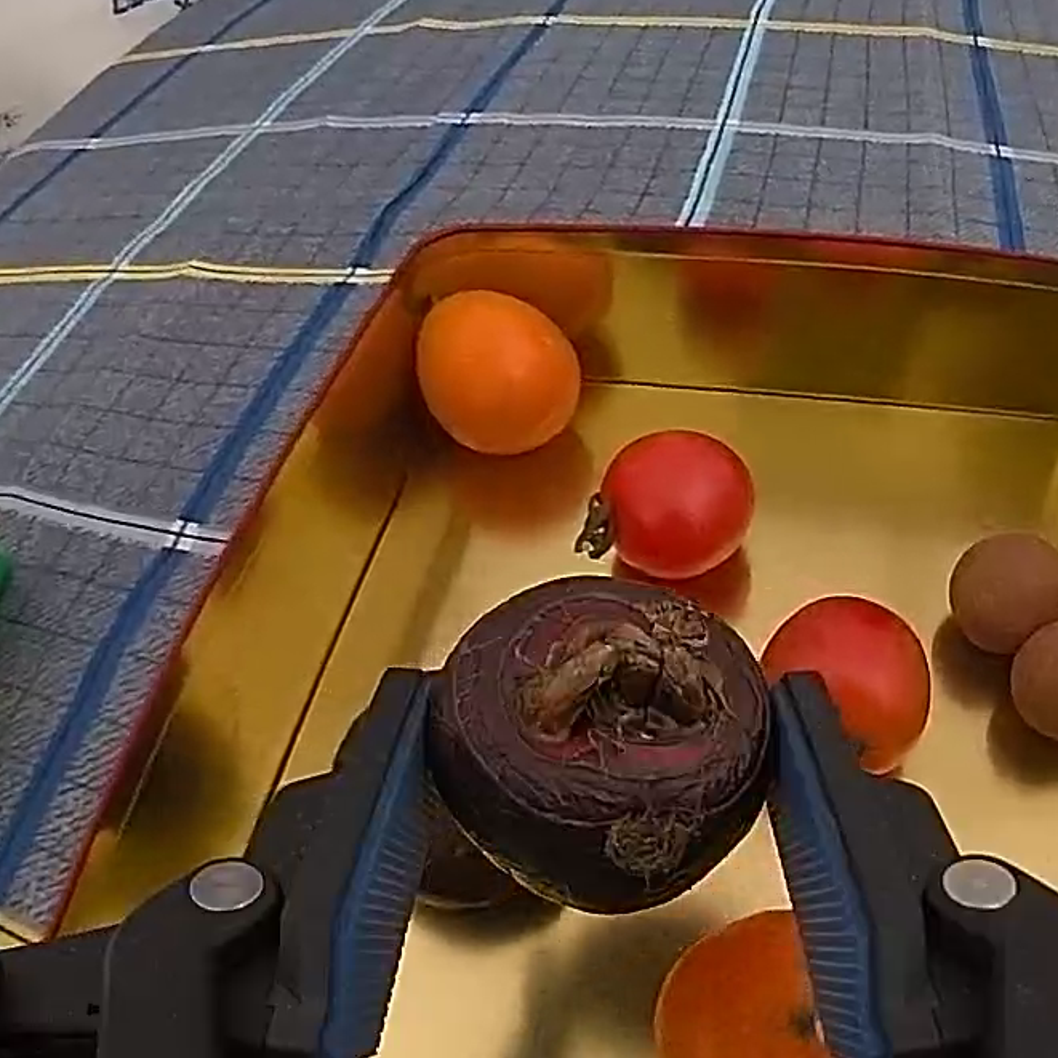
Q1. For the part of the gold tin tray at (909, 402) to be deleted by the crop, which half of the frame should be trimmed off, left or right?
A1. Right

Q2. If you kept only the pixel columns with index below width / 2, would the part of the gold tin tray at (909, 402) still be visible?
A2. No

